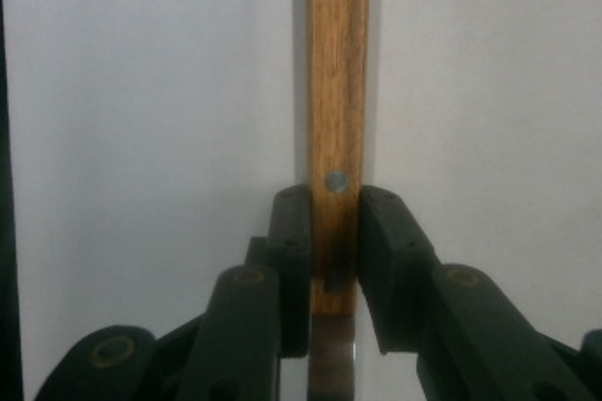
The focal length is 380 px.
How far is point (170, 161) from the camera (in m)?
0.109
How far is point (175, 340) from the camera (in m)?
0.063
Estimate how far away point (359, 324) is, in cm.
9.6
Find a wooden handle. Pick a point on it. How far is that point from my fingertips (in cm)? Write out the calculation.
Where the fingertips would meet: at (330, 213), depth ≈ 11.2 cm
Wooden handle: at (333, 104), depth ≈ 8.3 cm
Ahead = object depth − fingertip depth = 8.3 − 11.2 = -2.9 cm
Right of the fingertips ≈ -0.2 cm
Down from the fingertips ≈ -2.6 cm
Straight-line distance = √(ahead² + right² + down²) = √((-2.9)² + (-0.2)² + (-2.6)²) = 3.9 cm
